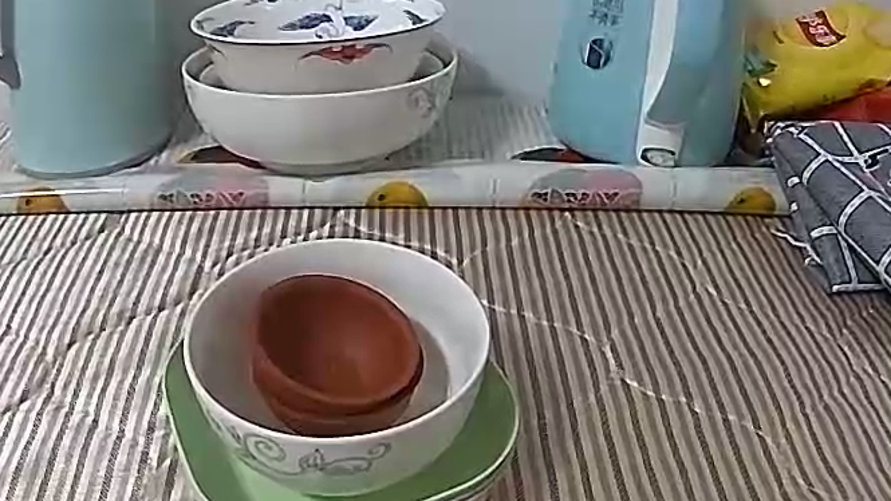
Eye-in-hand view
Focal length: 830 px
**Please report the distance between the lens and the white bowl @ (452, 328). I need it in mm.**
348

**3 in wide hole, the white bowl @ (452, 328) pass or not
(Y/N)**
N

